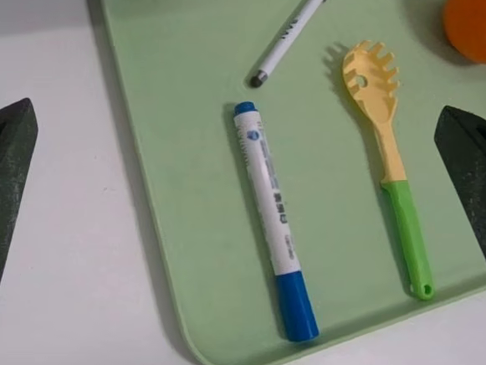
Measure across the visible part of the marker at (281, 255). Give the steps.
Actual size: about 14.5 cm
Edge pixels: (240, 103), (304, 340)
Size in the image = sqrt((304 - 240)^2 + (340 - 103)^2) = 245 px
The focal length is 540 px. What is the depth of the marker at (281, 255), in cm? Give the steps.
Depth = focal length * actual size / size in the image = 540 * 14.5 / 245 = 32.0 cm
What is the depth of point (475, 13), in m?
0.38
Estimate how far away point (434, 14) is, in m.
0.43
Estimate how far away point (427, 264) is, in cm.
34.6
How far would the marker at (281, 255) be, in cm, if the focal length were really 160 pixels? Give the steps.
Depth = focal length * actual size / size in the image = 160 * 14.5 / 245 = 9.5 cm
